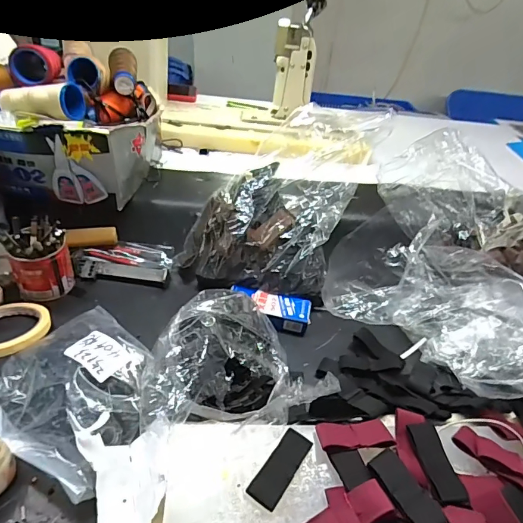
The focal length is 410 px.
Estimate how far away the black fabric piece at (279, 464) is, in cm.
33.9
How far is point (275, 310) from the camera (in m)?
0.516
